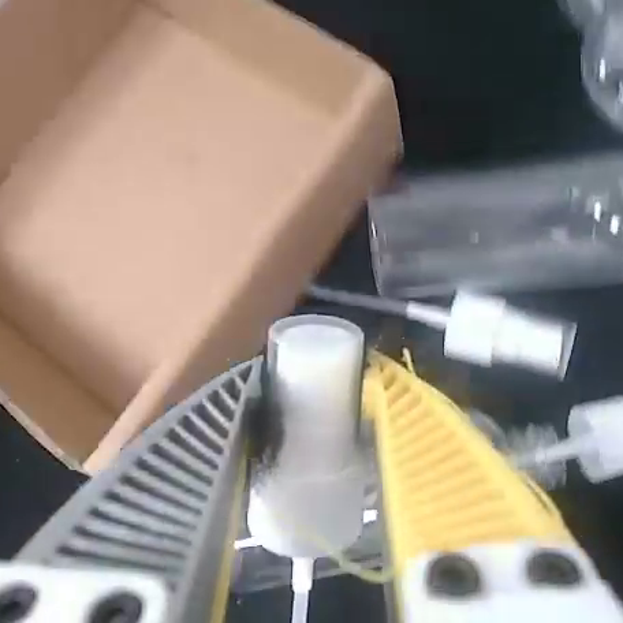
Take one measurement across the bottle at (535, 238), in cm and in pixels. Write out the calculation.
True span ≈ 5.1 cm
Edge pixels: (527, 167), (541, 288)
Apparent span = √((541 − 527)² + (288 − 167)²) = 122 px
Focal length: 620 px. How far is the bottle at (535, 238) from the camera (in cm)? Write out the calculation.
Depth = focal length × true span / apparent span = 620 × 5.1 / 122 = 25.9 cm
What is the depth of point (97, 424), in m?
0.244
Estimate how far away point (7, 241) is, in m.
0.300
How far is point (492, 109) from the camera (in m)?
0.263
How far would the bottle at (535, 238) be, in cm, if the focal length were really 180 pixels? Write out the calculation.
Depth = focal length × true span / apparent span = 180 × 5.1 / 122 = 7.5 cm
